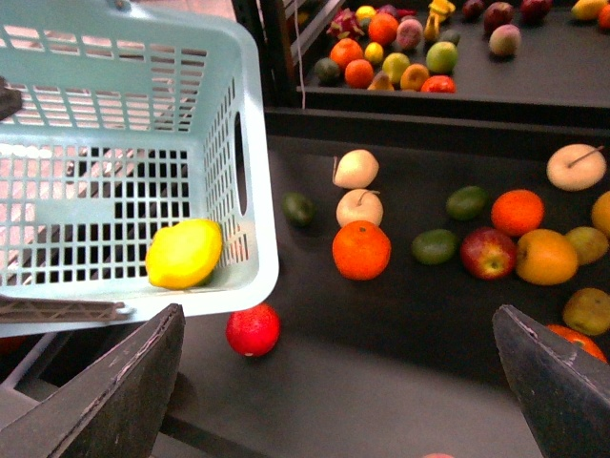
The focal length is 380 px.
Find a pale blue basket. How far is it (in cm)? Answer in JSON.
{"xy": [114, 115], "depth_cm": 44.8}
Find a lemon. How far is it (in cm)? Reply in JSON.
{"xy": [184, 252], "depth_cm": 40.9}
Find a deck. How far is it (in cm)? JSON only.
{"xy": [382, 381], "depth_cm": 52.5}
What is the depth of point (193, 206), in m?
0.50
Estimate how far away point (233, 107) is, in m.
0.37
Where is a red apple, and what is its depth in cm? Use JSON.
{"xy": [254, 330], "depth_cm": 50.2}
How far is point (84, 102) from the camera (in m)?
0.42
